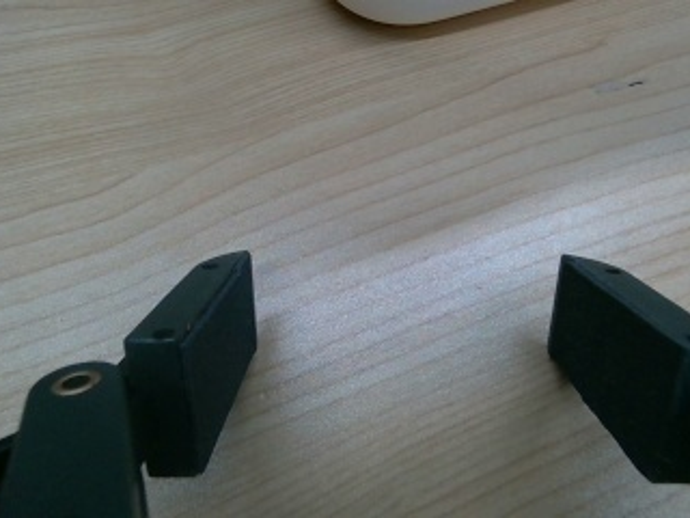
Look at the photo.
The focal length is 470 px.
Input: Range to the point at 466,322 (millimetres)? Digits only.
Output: 112
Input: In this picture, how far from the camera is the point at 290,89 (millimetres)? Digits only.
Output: 149
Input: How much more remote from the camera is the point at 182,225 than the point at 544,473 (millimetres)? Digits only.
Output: 31
